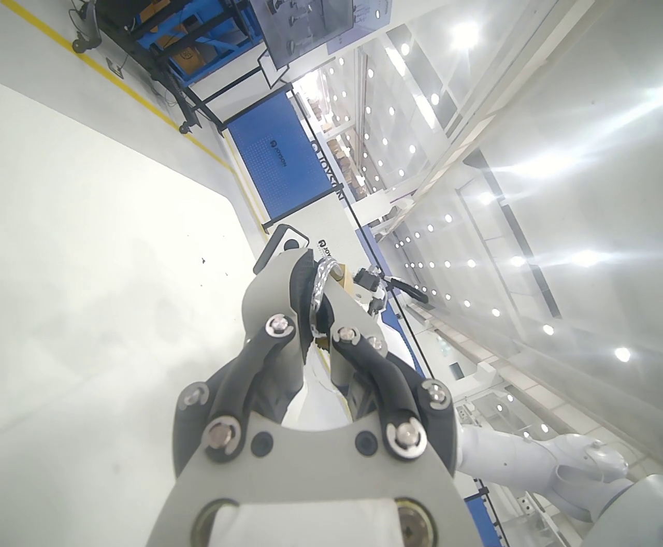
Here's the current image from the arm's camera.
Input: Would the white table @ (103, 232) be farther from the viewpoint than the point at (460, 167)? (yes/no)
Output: No.
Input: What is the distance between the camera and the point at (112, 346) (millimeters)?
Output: It's about 240 mm away.
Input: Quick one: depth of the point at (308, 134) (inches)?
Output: I'd say 129.7 in.
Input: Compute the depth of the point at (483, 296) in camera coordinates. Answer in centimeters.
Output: About 522.9 cm from the camera.
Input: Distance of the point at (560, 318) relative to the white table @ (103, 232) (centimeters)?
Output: Around 517.7 cm.
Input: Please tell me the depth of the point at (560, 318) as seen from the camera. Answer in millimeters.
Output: 3582 mm.
